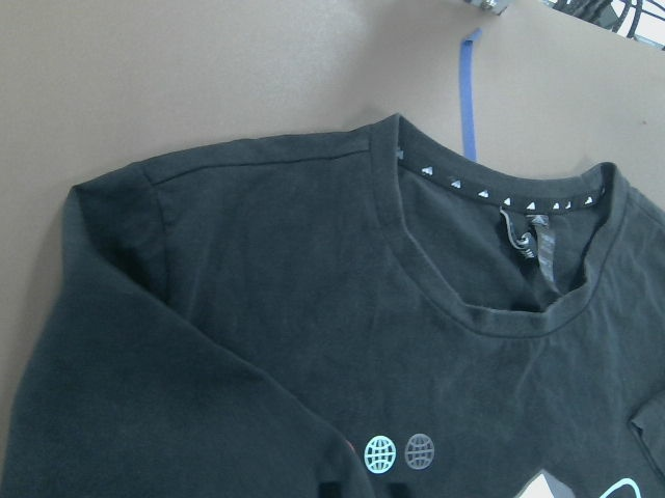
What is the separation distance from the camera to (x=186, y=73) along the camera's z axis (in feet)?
0.790

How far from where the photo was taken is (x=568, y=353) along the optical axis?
30.3 cm

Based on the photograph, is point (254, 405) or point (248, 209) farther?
point (248, 209)

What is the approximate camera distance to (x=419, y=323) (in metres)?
0.264

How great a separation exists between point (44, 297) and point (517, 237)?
10.29 inches

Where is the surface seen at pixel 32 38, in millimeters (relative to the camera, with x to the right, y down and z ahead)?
(-134, -95, 215)

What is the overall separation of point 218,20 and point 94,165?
0.338 feet

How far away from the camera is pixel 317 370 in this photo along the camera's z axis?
0.236 m

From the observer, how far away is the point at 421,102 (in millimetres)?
299

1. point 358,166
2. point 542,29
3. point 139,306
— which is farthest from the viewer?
point 542,29

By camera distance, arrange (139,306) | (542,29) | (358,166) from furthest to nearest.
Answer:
(542,29), (358,166), (139,306)

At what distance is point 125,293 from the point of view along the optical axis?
20.6cm

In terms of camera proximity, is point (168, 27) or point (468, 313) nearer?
point (168, 27)

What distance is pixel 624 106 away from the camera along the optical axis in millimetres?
389

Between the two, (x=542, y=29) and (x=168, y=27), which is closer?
(x=168, y=27)

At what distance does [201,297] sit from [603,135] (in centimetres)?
32.7

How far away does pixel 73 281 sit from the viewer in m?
0.201

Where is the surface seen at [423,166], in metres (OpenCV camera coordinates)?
(0.054, -0.051, 0.291)

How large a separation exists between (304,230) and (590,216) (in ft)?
0.713

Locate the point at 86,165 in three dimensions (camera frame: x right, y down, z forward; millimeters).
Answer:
(-109, -38, 214)

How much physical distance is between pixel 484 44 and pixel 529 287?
16.9cm

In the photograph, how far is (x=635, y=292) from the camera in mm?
342

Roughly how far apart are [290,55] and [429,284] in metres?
0.149
